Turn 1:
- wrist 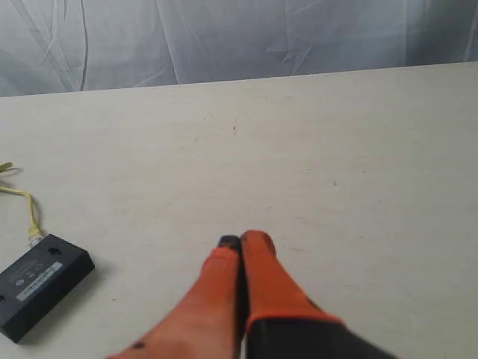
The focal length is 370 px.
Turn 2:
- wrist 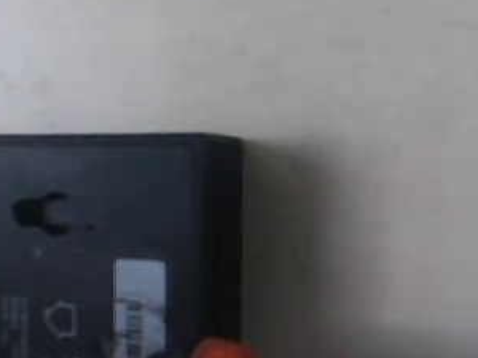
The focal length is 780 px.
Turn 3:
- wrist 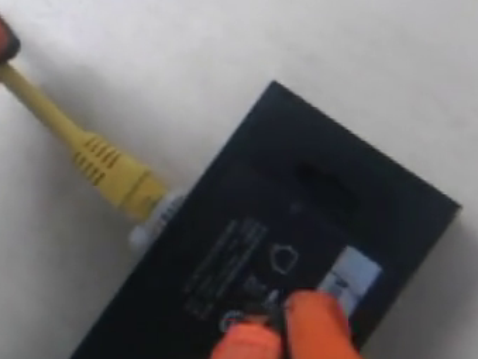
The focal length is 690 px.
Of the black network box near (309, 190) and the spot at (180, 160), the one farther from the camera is the spot at (180, 160).
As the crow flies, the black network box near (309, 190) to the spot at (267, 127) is 0.7 in.
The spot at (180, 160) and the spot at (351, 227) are 2.2 in apart.
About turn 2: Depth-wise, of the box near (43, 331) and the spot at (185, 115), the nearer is the box near (43, 331).
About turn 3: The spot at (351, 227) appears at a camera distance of 5.8 in.
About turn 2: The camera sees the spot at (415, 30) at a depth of 5.3 in.
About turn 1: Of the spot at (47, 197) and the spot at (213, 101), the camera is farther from the spot at (213, 101).
